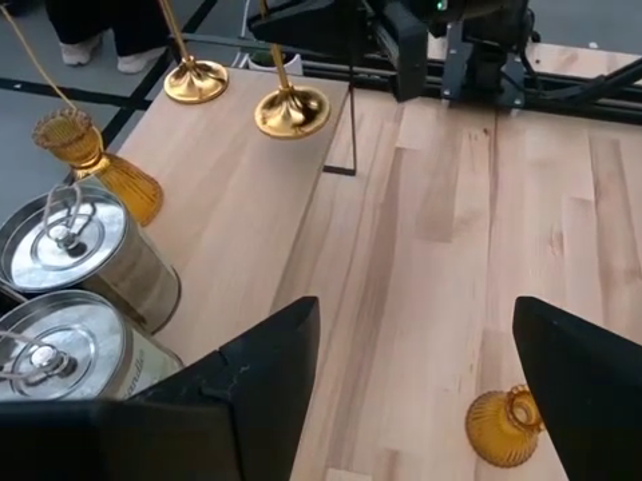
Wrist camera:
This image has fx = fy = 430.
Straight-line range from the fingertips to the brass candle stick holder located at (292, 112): 14.6 inches.
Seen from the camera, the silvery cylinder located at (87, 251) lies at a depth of 9.9 inches.
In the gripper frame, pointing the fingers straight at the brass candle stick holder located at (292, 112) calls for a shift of 3.9 inches to the left and 1.3 inches up.
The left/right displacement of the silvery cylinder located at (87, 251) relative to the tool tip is 7.2 inches to the left.
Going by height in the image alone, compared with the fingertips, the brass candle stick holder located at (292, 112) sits higher.
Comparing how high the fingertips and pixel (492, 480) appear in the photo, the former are higher.
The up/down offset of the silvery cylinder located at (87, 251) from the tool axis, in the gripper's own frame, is 1.4 inches down.
